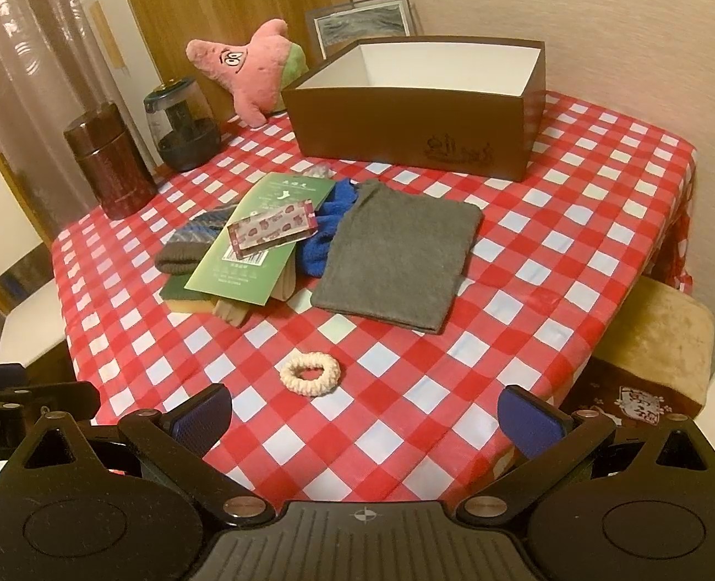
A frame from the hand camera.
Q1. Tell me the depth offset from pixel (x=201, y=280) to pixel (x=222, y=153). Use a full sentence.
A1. Relative to the camera, pixel (x=222, y=153) is deeper than pixel (x=201, y=280) by 31.4 centimeters.

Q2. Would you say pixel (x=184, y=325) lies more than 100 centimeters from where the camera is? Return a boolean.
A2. false

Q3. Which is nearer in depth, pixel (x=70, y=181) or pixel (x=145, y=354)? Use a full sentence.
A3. The nearer to the camera, of pixel (x=70, y=181) and pixel (x=145, y=354), is pixel (x=145, y=354).

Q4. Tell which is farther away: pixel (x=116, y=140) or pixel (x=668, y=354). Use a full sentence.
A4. Of the two, pixel (x=116, y=140) and pixel (x=668, y=354), the farther is pixel (x=116, y=140).

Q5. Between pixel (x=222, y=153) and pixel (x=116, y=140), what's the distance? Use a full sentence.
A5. Pixel (x=222, y=153) and pixel (x=116, y=140) sit about 20.6 centimeters from each other.

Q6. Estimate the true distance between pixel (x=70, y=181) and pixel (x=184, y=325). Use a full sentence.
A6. The 3D distance between pixel (x=70, y=181) and pixel (x=184, y=325) comes to 135.2 centimeters.

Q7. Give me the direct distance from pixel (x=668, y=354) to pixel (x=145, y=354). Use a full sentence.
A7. The direct distance between pixel (x=668, y=354) and pixel (x=145, y=354) works out to 69.4 centimeters.

